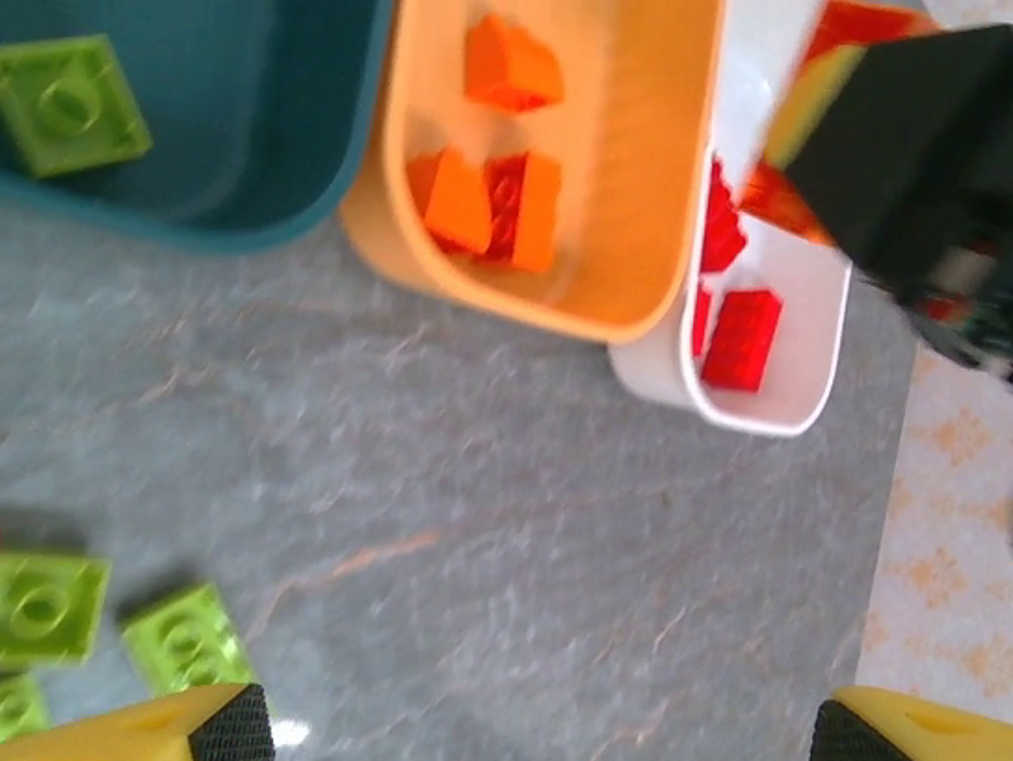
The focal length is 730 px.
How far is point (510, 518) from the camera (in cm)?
37.5
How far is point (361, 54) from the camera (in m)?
0.227
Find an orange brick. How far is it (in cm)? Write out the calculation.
Location: (513, 73)
Edges: (465, 63), (558, 63)
Span in the image = 558 - 465 = 93 px
Physical span ≈ 4.1 cm
Distance = focal length × physical span / span in the image = 730 × 4.1 / 93 = 32.2 cm
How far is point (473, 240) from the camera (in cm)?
29.8
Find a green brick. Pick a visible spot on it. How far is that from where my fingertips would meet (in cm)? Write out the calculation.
Where the fingertips would meet: at (541, 719), depth ≈ 9.4 cm
Green brick: at (64, 97), depth ≈ 20.8 cm
Forward = object depth - fingertip depth = 20.8 - 9.4 = 11.4 cm
Right of the fingertips ≈ -13.6 cm
Down from the fingertips ≈ -13.5 cm
Straight-line distance = √(forward² + right² + down²) = √(11.4² + (-13.6)² + (-13.5)²) = 22.3 cm
